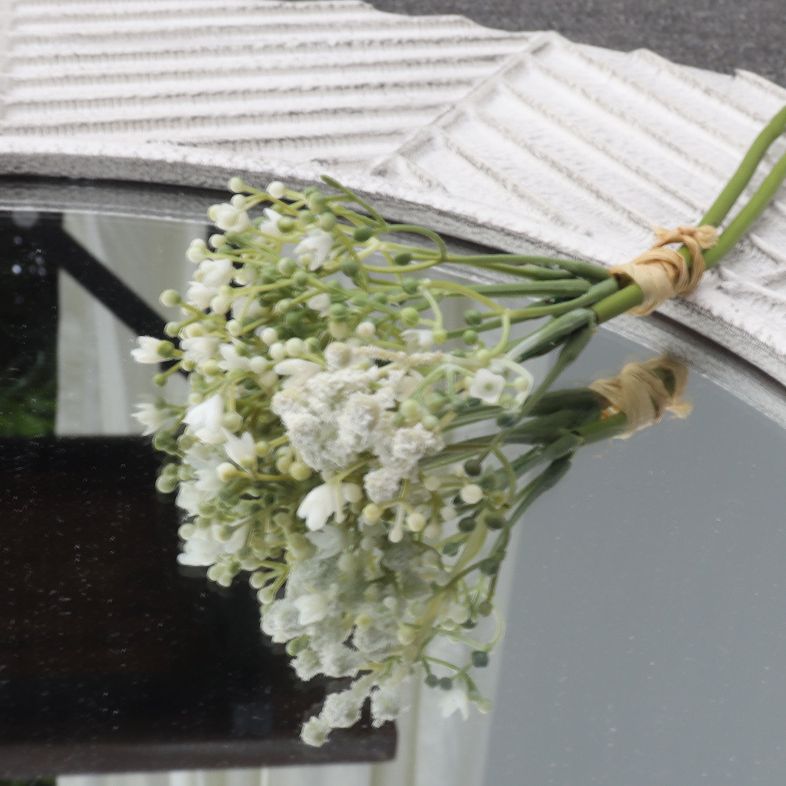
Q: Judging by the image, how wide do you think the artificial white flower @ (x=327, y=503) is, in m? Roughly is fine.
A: Approximately 0.01 m.
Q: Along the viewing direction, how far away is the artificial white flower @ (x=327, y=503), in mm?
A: Approximately 421 mm.
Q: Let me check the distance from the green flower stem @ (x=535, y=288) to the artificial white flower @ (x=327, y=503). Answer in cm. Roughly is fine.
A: Approximately 10 cm.
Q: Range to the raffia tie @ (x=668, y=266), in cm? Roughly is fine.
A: Approximately 53 cm.
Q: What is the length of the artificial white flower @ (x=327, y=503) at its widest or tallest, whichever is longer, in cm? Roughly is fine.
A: Approximately 2 cm.
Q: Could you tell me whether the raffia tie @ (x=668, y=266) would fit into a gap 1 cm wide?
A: No.
